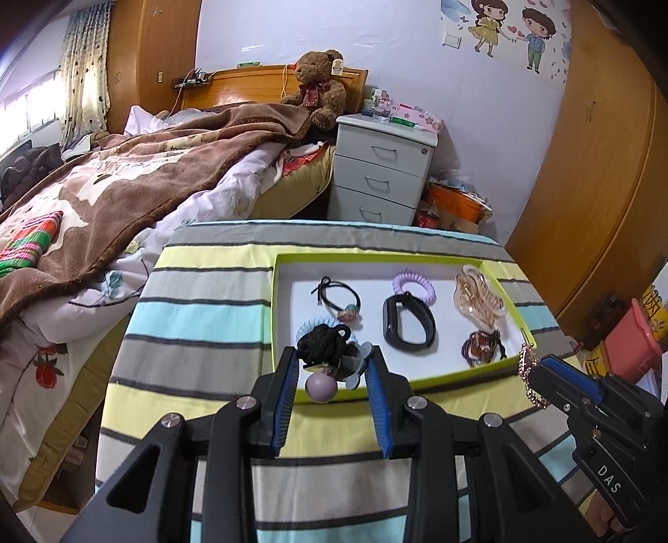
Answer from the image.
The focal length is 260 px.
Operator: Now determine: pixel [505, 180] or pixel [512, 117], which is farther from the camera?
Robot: That would be pixel [505, 180].
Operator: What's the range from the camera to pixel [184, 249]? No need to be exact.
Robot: The depth is 30 cm.
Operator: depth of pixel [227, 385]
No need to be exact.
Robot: 19 cm.
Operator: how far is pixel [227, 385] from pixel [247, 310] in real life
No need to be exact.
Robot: Best guess: 8 cm.
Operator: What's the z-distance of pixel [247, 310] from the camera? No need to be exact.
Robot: 25 cm.
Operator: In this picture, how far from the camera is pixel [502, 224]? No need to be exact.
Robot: Around 124 cm.
